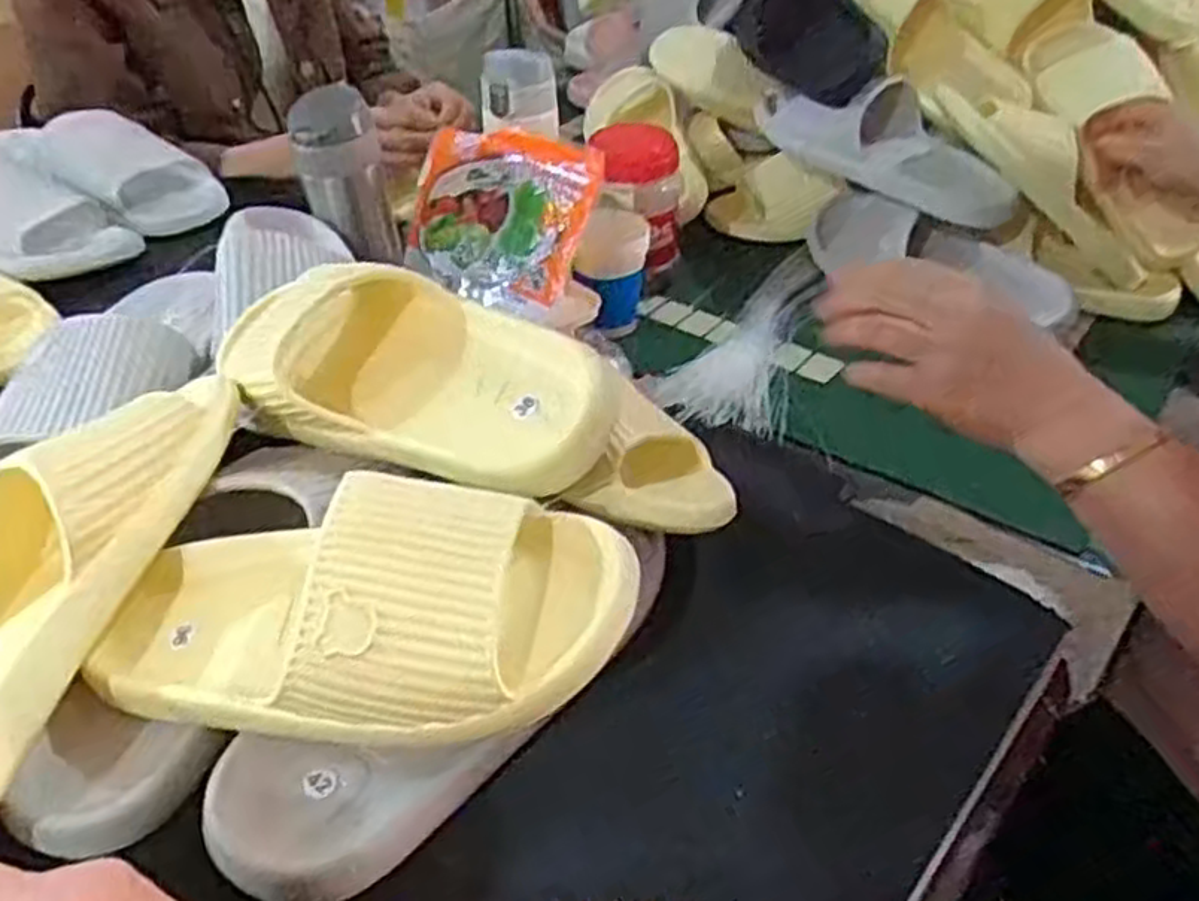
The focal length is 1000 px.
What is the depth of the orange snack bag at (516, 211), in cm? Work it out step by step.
Edges: (523, 131), (481, 304)
Real size across the view ≈ 14.1 cm
Size in the image = √((523 − 481)² + (304 − 131)²) = 178 px
Depth = focal length × real size ÷ size in the image = 1000 × 14.1 ÷ 178 = 79.2 cm
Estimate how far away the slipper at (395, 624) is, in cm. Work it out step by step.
Edges: (134, 586), (622, 642)
Real size across the view ≈ 19.3 cm
Size in the image = √((622 − 134)² + (642 − 586)²) = 491 px
Depth = focal length × real size ÷ size in the image = 1000 × 19.3 ÷ 491 = 39.3 cm
